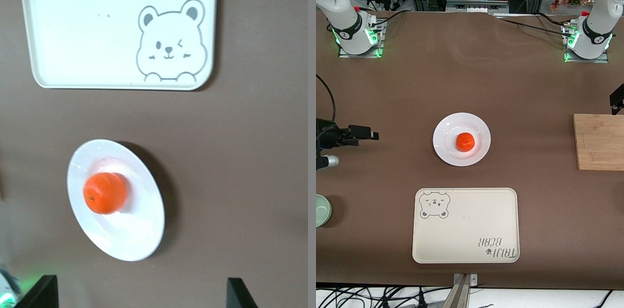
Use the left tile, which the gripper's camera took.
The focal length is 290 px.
How far must you still advance to be level with the plate @ (x=135, y=230)? Give it in mm.
357 millimeters
Which way, and how far, should the hand shift sideways to be centered on the plate @ (x=135, y=230)? Give it in mm.
36 millimeters left
